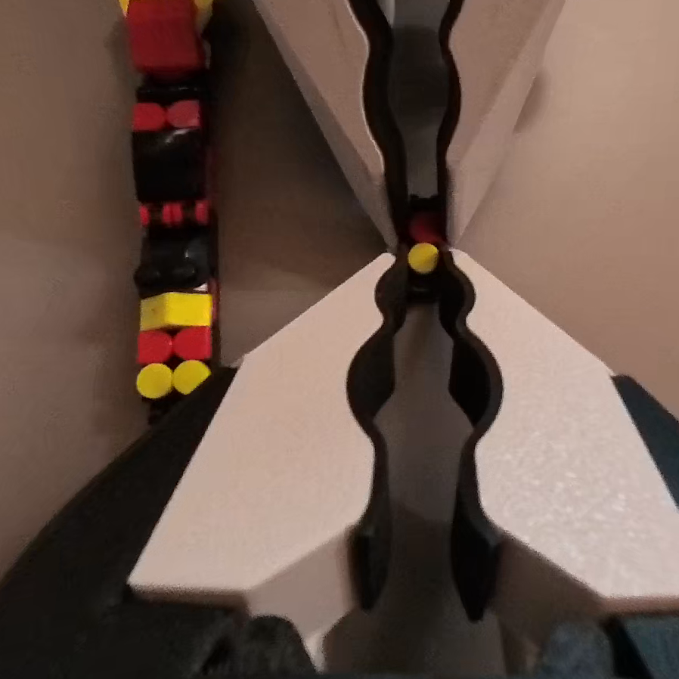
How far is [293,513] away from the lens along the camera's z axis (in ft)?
0.246

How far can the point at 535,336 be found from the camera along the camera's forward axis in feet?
0.323

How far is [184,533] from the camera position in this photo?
0.244ft

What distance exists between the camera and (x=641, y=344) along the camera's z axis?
143mm

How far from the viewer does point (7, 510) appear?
6.08 inches

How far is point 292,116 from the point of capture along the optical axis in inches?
6.61

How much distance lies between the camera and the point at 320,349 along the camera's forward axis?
100 millimetres
